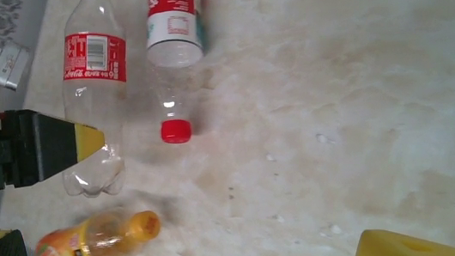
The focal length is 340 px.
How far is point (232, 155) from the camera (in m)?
0.341
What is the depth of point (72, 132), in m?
0.300
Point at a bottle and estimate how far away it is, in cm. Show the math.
Position in the image: (94, 76)
Endpoints: (63, 79), (125, 79)
Size in pixels = 125 − 63 = 62 px
Actual size ≈ 6.0 cm
Depth = focal length × actual size / size in pixels = 340 × 6.0 / 62 = 32.9 cm
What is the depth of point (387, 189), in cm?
24.2
